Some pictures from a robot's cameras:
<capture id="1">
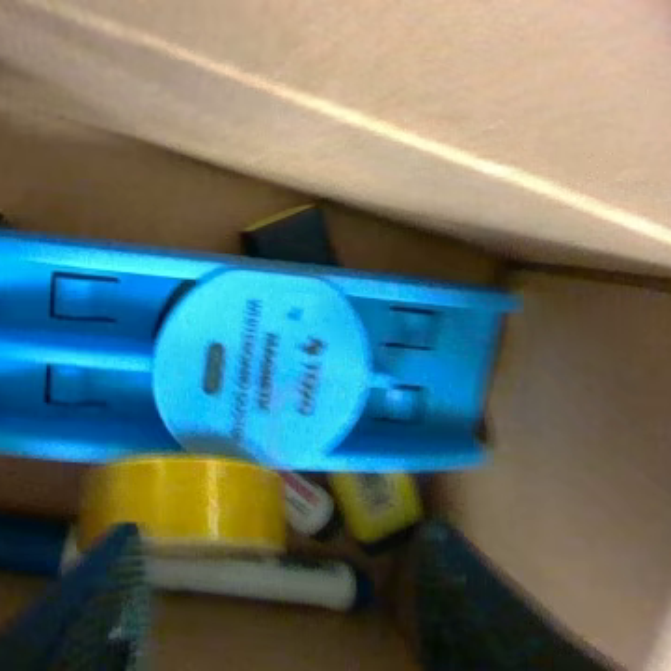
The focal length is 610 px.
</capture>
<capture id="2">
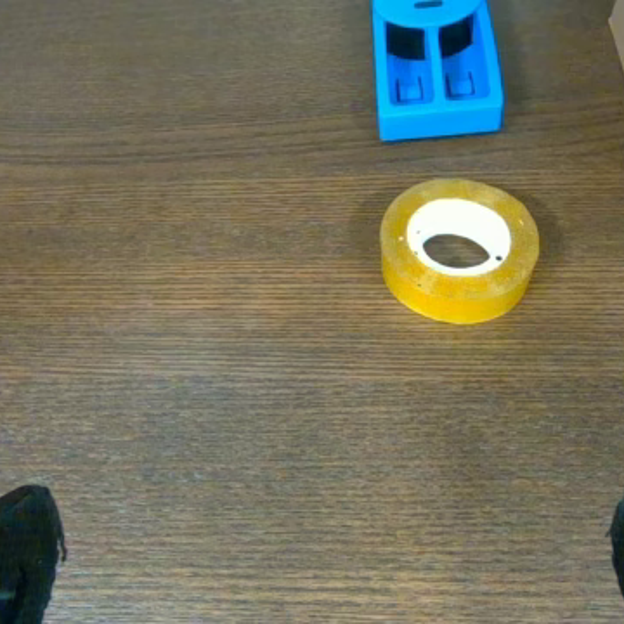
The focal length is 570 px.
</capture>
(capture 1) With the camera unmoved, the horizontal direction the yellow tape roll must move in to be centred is right.
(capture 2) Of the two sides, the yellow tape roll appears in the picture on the right.
